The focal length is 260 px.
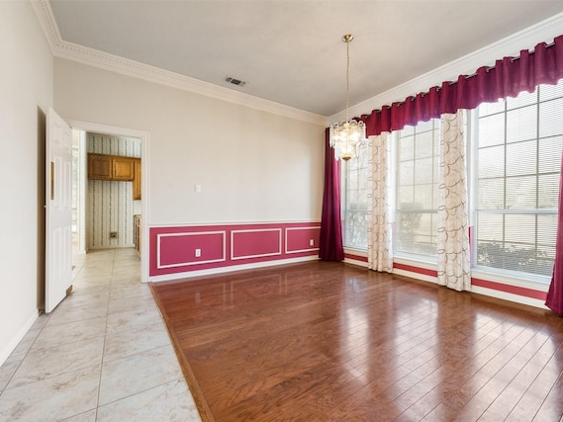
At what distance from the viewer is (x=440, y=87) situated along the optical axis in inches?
143

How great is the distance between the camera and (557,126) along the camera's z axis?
9.03ft

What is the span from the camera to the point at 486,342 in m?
2.10

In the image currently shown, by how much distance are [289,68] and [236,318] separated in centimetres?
331

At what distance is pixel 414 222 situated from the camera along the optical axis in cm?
416

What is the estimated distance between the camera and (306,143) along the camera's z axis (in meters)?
5.36

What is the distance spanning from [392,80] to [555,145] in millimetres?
2186

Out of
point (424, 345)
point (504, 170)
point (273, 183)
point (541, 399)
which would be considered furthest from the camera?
point (273, 183)

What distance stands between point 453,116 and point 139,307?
180 inches

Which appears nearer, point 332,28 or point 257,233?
point 332,28

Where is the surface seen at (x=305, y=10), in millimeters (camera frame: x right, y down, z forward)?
(239, -1998, 2569)

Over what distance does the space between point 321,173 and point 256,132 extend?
1698 mm

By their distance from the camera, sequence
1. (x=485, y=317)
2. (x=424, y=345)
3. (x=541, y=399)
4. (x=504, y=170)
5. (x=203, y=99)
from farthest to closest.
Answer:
(x=203, y=99), (x=504, y=170), (x=485, y=317), (x=424, y=345), (x=541, y=399)

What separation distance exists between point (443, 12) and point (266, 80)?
235cm

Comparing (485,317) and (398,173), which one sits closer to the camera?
(485,317)

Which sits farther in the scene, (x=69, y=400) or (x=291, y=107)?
(x=291, y=107)

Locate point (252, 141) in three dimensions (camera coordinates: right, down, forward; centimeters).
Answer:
(-51, -125, 468)

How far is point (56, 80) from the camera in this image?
3.21m

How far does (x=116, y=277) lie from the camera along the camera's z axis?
406 cm

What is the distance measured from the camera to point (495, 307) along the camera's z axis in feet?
9.26

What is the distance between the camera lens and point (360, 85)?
13.6ft

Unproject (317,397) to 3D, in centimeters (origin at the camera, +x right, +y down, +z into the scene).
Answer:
(21, 109, 151)

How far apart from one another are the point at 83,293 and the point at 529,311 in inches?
203
